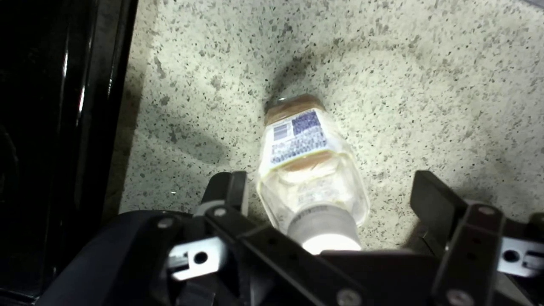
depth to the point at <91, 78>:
26.3 cm
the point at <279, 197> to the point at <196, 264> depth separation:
7.9 cm
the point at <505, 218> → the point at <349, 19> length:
23.2 cm
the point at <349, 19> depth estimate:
29.2 cm
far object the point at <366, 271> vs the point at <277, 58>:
the point at <277, 58>
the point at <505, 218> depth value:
11.6 cm
